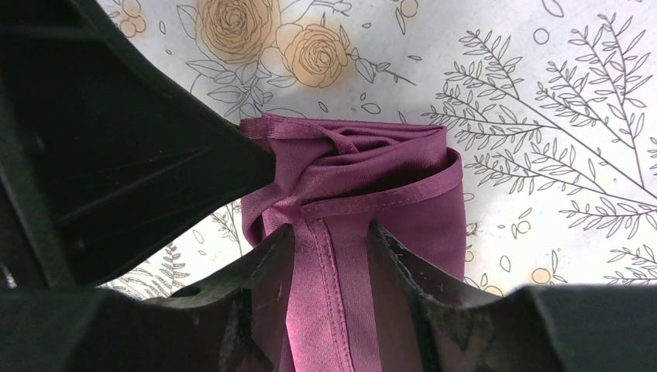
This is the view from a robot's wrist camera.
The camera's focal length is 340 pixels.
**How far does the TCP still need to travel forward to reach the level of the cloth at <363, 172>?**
0.6 cm

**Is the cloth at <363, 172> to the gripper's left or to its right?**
right

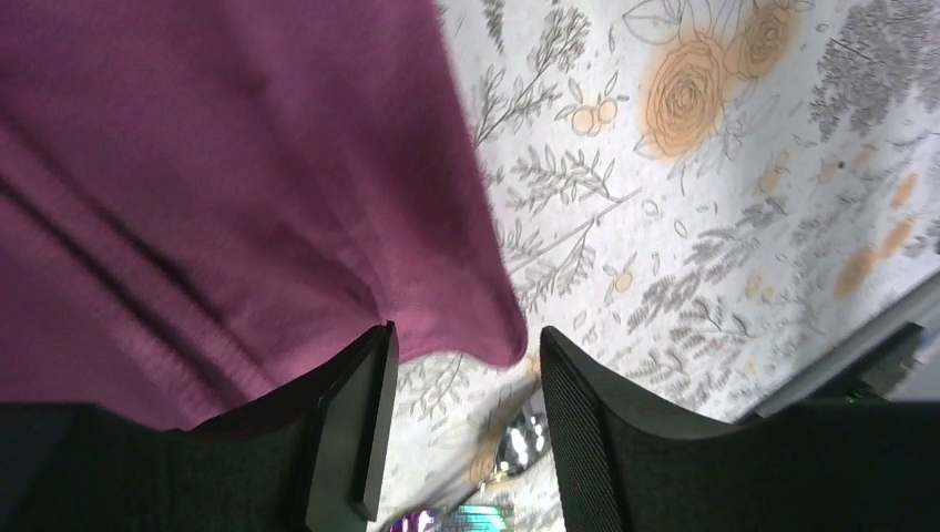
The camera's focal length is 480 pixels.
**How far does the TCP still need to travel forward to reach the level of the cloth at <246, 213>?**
1.2 cm

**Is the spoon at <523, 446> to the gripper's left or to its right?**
right

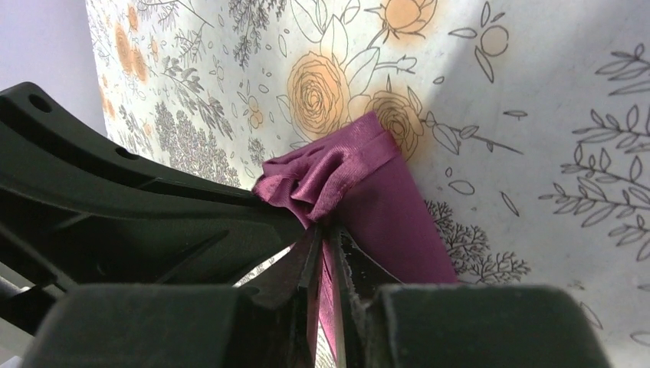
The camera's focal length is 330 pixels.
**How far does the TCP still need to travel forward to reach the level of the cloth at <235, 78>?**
8.7 cm

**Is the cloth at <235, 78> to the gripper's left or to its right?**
left

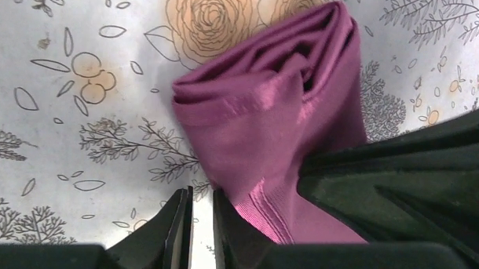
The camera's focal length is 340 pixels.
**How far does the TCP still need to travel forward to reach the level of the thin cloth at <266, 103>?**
1.1 cm

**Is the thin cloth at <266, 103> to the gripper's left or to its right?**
right

